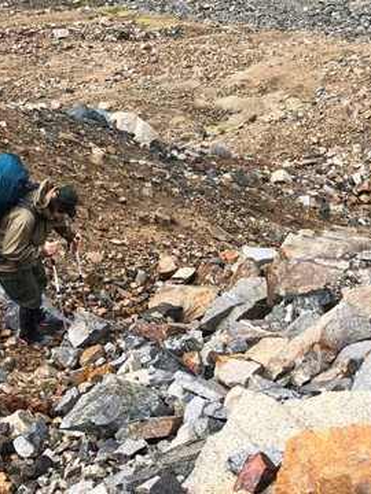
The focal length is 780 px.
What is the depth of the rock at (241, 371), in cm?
572.5
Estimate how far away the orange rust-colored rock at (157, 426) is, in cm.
501.2
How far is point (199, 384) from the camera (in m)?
5.46
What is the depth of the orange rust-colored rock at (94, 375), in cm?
621.9
